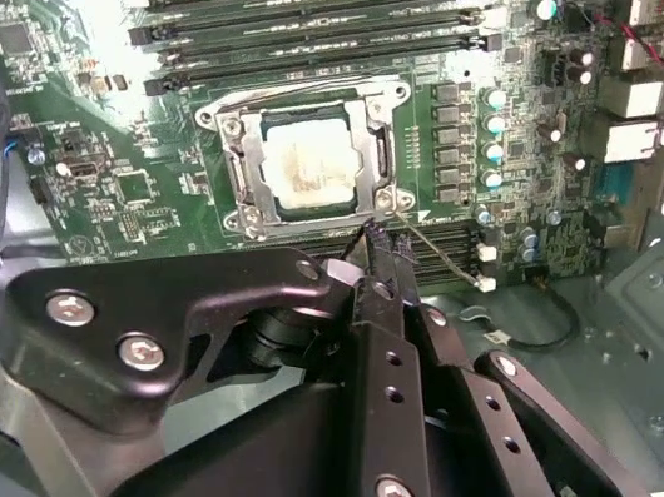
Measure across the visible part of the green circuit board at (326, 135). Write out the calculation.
True size ~ 27.8 cm
Endpoints: (14, 135), (578, 135)
Apparent size = 578 - 14 = 564 px
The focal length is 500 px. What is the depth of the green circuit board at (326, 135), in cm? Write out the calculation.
Distance = focal length * true size / apparent size = 500 * 27.8 / 564 = 24.6 cm
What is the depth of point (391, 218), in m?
0.270
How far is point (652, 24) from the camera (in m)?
0.213
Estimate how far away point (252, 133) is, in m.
0.237
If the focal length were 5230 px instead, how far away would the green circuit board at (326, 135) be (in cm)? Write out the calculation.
Distance = focal length * true size / apparent size = 5230 * 27.8 / 564 = 257.8 cm
